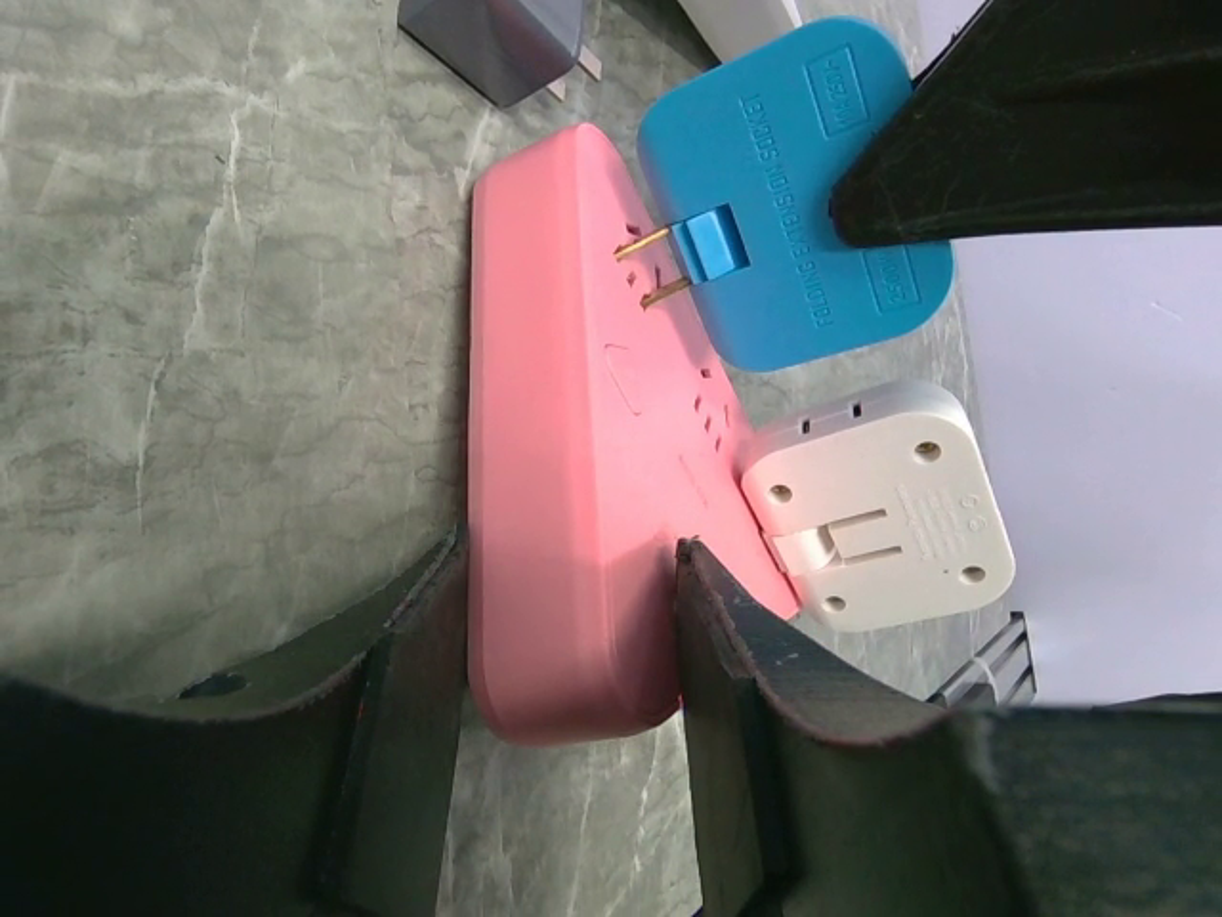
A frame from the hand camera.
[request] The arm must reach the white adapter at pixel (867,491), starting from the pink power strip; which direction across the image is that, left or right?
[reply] Right
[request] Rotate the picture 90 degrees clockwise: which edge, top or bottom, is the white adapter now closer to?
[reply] Bottom
